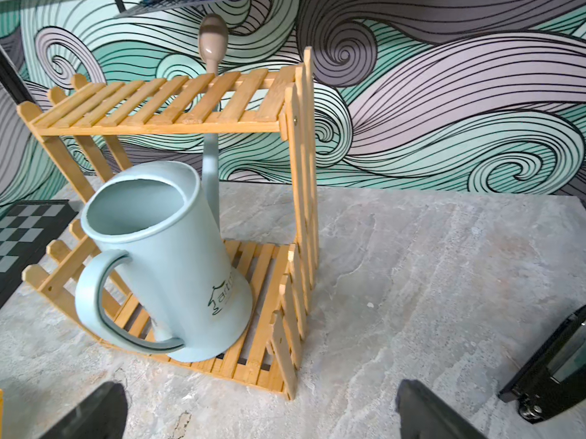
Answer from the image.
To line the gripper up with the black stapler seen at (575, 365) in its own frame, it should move 13 inches to the right and 6 inches down.
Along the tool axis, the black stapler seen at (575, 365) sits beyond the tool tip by 6 inches.
